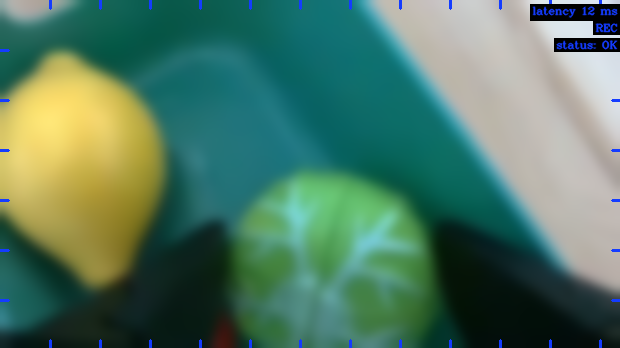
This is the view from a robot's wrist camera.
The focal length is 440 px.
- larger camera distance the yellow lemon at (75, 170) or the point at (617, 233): point at (617, 233)
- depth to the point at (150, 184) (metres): 0.109
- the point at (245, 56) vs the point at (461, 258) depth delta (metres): 0.057
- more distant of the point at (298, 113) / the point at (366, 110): point at (298, 113)
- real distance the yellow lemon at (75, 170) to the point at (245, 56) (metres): 0.074
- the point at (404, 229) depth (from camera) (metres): 0.101
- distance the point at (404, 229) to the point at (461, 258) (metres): 0.014
